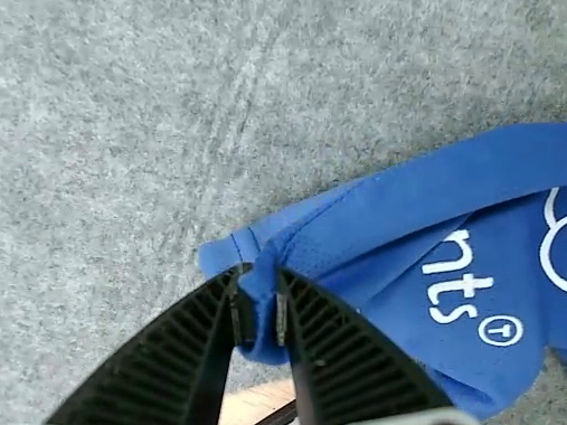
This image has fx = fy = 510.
The spot at pixel (564, 113) appears at a camera distance of 17.0cm.
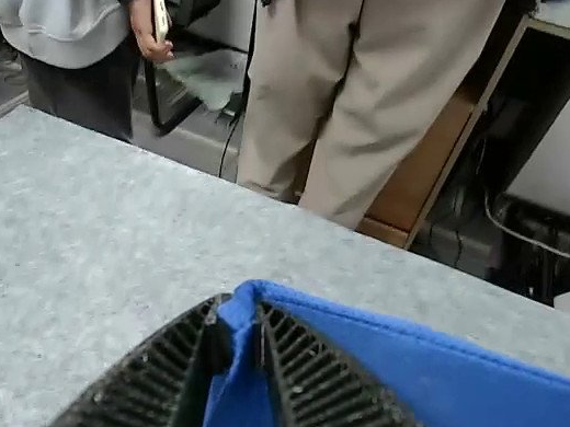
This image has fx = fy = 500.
The spot at pixel (20, 403) appears at a camera distance of 38.0cm.
